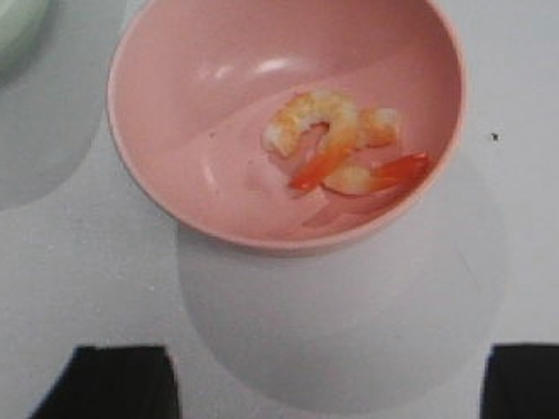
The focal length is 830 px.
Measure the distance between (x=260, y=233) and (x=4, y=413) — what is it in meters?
0.119

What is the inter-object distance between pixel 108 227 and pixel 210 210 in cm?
5.1

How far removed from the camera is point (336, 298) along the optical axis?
1.110 ft

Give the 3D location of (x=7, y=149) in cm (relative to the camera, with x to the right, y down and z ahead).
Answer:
(-12.0, -2.7, 37.3)

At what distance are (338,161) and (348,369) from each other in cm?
8.3

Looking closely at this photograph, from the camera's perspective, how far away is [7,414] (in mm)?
327

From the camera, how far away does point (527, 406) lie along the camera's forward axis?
0.098m

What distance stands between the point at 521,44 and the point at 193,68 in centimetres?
15.3

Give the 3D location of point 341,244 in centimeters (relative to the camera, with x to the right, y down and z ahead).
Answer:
(2.2, 1.2, 29.0)

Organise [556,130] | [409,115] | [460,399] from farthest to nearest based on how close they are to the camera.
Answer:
[556,130], [409,115], [460,399]

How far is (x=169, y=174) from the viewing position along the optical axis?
0.327 metres

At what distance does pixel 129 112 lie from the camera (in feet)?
1.037

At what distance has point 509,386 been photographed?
10.2 cm

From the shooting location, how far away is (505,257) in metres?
0.341

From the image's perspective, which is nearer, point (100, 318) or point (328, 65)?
point (100, 318)

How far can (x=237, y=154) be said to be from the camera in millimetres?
352

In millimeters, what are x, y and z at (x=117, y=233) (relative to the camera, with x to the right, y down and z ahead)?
(-68, 10, 355)

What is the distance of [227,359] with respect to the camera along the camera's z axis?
1.084 feet

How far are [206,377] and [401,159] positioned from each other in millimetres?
115

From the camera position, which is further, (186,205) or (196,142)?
(196,142)

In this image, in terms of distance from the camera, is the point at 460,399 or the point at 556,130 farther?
the point at 556,130

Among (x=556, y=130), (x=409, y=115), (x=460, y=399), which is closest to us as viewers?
(x=460, y=399)

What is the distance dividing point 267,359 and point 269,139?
0.091m
